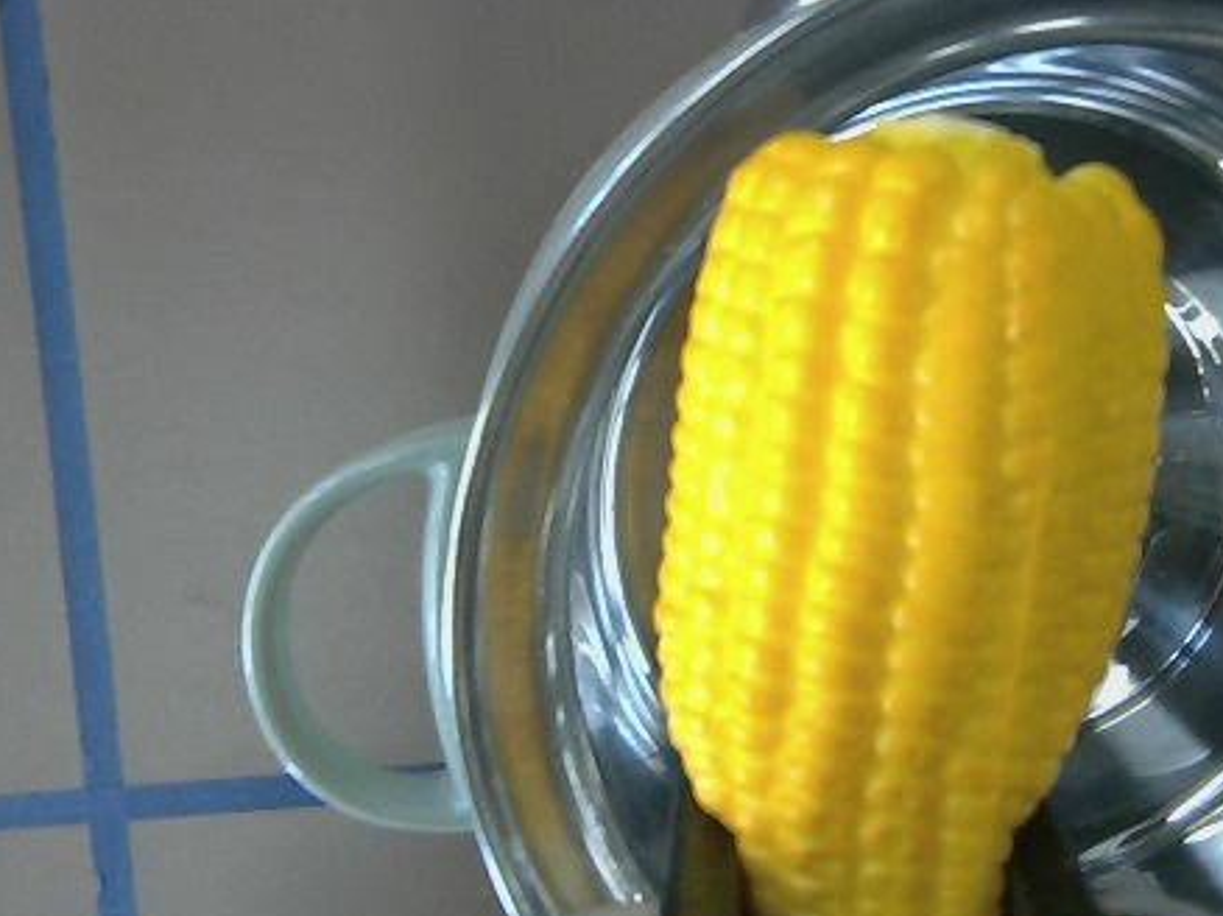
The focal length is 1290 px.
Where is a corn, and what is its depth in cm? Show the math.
Pixel: (928, 356)
Edge pixels: (663, 561), (1125, 607)
Size in pixels = √((1125 − 663)² + (607 − 561)²) = 464 px
True size ≈ 4.9 cm
Distance = focal length × true size ÷ size in pixels = 1290 × 4.9 ÷ 464 = 13.6 cm
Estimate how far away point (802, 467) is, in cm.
12.8
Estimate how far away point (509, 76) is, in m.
0.332
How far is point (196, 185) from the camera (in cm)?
32.9
